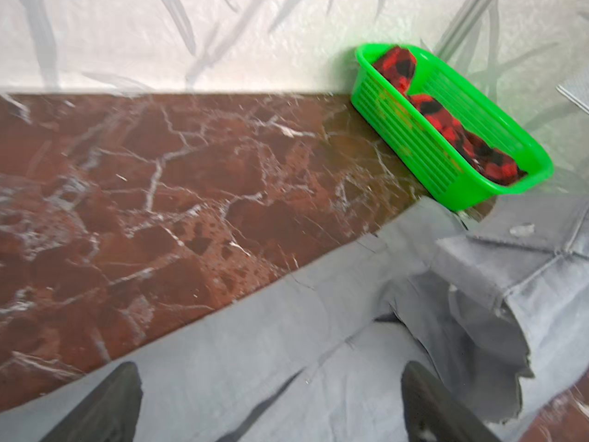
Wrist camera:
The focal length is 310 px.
Q1. distance the spot at pixel (183, 127) and the spot at pixel (125, 373)
(a) 0.683 meters
(b) 0.422 meters
A1. (b)

Q2. depth check: the spot at pixel (565, 210) vs the spot at pixel (183, 127), which is farther
(a) the spot at pixel (565, 210)
(b) the spot at pixel (183, 127)
A2. (b)

Q3. Say the depth of the spot at pixel (390, 280).
(a) 0.222 meters
(b) 0.405 meters
(c) 0.067 meters
(d) 0.122 meters
A3. (b)

